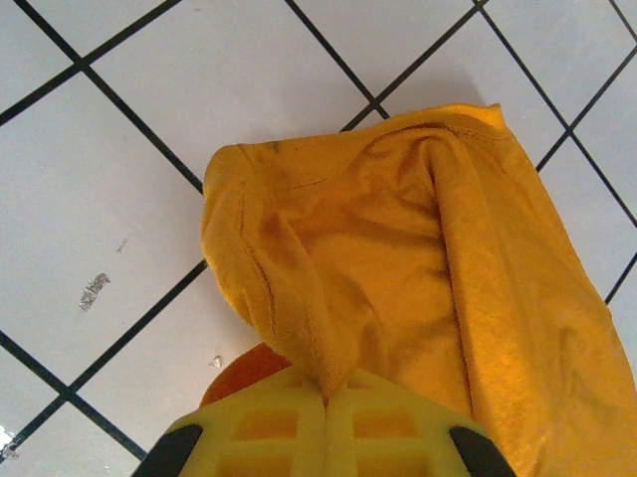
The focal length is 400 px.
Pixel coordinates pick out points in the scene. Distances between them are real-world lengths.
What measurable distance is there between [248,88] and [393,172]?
85mm

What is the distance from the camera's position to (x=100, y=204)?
17.0cm

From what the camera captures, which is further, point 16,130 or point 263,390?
point 16,130

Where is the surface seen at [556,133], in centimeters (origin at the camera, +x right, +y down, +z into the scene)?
(15.6, -7.0, 25.3)

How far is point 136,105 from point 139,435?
14.6cm

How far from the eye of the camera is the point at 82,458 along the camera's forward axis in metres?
0.163

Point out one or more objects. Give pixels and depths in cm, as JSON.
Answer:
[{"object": "cloth", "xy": [398, 258], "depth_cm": 20.6}]

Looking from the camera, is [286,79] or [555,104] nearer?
[286,79]

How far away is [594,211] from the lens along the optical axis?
260 mm

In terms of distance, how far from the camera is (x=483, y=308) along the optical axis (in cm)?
20.0

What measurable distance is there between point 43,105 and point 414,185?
17.7cm

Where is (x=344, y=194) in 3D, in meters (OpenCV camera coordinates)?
(0.014, -0.024, 0.200)

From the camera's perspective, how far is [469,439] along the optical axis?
0.062 m

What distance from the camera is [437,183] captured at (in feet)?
0.680

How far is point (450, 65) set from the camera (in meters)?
0.230

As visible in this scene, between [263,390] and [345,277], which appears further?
[345,277]

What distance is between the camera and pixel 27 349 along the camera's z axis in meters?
0.159

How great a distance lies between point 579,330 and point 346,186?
16.5 cm
